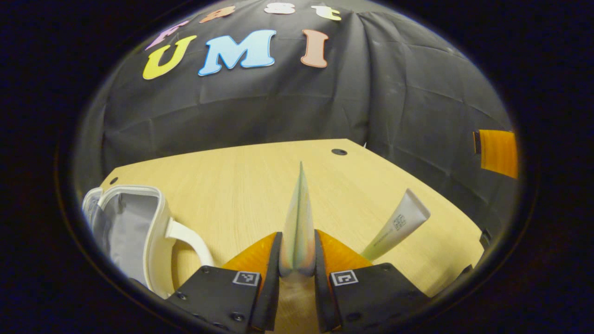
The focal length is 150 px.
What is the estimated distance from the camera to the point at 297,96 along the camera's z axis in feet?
2.26

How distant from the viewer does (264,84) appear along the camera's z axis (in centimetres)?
60.7

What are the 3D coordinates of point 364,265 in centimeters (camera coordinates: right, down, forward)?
(4.4, 7.2, 7.1)

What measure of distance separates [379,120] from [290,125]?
46.1 centimetres

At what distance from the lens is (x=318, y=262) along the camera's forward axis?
8.3cm

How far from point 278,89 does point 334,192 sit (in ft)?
2.09

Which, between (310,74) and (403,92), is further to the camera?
(310,74)

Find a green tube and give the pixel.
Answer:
(298, 222)

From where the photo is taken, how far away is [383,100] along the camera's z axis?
1.870 feet

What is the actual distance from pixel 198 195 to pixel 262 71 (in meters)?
0.69

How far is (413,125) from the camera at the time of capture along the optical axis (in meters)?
0.53

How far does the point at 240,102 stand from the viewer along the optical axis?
2.012ft

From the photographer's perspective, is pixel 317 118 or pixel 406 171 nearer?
pixel 406 171

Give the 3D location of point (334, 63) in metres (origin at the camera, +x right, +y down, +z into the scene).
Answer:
(0.216, -0.694, 0.626)

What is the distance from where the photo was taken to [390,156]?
628 millimetres

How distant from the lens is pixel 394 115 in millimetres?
566

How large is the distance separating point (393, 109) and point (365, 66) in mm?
320
